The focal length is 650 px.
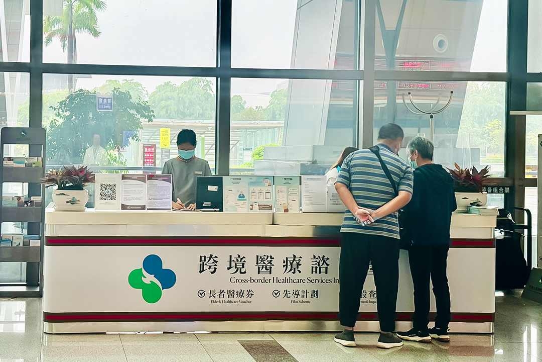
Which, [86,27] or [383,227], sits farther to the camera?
[86,27]

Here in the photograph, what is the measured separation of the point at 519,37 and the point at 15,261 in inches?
249

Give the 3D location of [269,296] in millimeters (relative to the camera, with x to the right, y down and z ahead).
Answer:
(-10, 953, 5379)

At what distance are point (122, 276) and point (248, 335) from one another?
3.65 ft

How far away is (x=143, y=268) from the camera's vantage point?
17.1 feet

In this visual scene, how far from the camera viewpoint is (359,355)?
15.7 ft

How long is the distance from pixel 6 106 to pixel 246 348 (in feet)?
13.7

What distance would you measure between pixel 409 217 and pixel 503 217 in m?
2.69

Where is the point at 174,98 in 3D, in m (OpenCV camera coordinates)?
(-1.11, -0.94, 7.51)

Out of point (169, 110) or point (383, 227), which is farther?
point (169, 110)

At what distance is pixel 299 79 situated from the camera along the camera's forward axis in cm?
768

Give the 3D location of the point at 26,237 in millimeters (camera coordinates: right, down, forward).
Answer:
(-2593, 598, 6922)

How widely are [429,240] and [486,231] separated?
0.70 meters

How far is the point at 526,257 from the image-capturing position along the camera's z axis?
26.3 feet

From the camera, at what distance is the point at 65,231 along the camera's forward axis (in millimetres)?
5145

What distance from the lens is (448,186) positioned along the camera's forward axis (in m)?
5.18

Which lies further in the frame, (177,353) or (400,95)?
(400,95)

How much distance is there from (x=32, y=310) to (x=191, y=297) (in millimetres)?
1783

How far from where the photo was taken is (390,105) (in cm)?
779

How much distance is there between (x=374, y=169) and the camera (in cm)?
495

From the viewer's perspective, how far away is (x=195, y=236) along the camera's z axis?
5.27 meters
